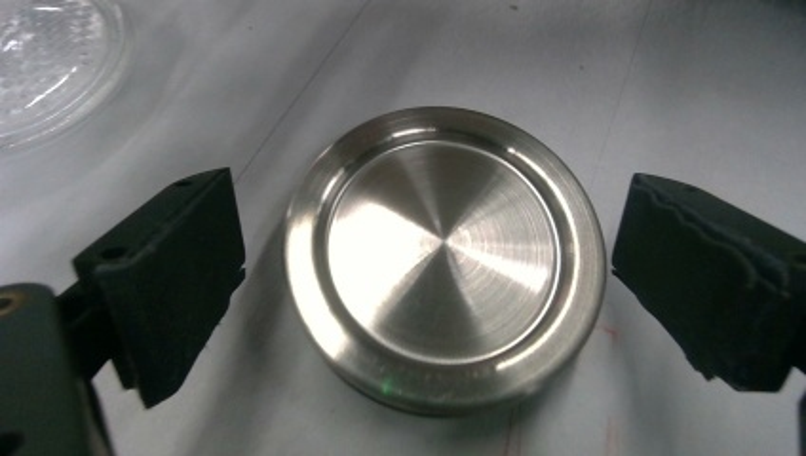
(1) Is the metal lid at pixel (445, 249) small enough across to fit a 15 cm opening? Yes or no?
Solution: Yes
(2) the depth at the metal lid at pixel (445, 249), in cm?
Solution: About 9.1 cm
